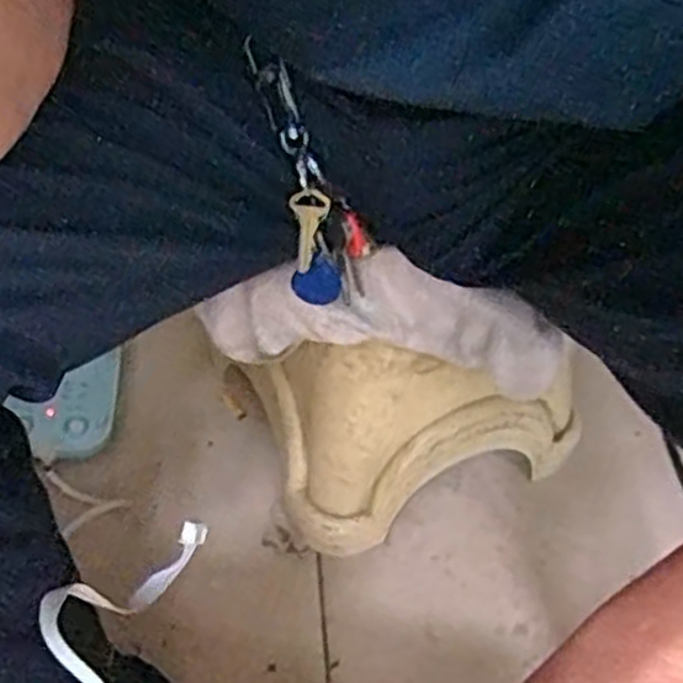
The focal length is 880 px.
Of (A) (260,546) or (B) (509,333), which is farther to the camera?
(A) (260,546)

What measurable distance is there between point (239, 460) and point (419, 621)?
0.742 feet

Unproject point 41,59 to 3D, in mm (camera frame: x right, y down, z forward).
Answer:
(-116, -109, 334)

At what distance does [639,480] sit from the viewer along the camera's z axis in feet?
2.857

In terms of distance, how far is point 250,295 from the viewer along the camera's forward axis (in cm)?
59.1

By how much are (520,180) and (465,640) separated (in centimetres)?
43.3

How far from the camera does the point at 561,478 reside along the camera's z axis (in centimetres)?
85.7

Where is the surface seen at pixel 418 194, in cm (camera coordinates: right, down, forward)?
(4.4, -8.5, 50.9)

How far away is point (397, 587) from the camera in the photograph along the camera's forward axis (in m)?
0.772

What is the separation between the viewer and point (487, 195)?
0.491m

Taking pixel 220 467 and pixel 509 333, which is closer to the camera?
pixel 509 333

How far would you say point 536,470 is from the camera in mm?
850

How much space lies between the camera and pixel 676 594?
0.485 ft

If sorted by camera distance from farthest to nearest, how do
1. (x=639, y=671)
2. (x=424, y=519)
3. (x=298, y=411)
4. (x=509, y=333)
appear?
(x=424, y=519) > (x=298, y=411) > (x=509, y=333) > (x=639, y=671)

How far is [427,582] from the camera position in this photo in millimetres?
778

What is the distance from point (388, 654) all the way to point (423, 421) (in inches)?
7.79

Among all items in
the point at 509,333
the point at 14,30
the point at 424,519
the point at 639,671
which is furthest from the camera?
the point at 424,519

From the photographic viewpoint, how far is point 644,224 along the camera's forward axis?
0.438 m

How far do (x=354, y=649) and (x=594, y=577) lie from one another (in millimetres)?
228

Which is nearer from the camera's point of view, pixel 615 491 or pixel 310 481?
pixel 310 481

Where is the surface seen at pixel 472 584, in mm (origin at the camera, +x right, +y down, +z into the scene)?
(115, 213, 781)

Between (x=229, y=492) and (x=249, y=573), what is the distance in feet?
0.292

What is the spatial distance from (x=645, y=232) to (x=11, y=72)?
0.299 m
